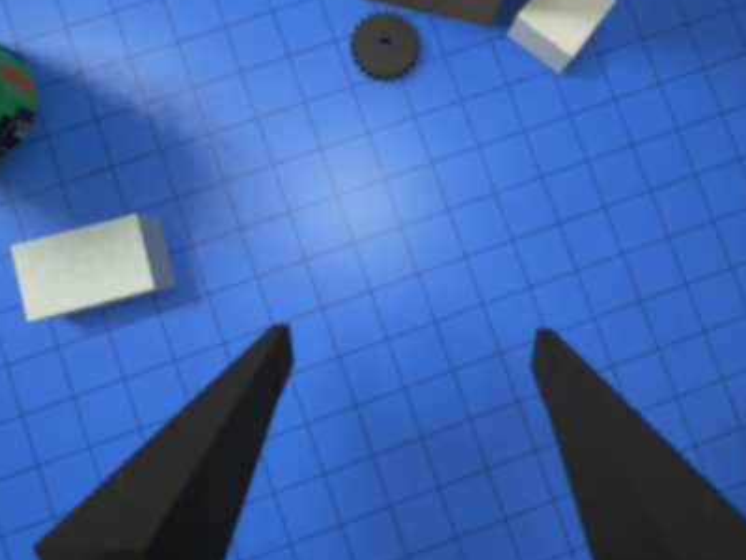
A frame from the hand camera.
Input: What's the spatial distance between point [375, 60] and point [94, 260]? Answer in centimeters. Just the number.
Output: 19.7
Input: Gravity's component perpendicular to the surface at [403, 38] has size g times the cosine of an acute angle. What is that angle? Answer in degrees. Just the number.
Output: 0
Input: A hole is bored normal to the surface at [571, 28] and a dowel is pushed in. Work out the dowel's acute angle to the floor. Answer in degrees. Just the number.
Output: 90
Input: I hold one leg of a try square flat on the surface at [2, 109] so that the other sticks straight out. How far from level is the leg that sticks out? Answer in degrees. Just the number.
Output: 3
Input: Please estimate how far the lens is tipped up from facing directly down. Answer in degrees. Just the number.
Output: 3
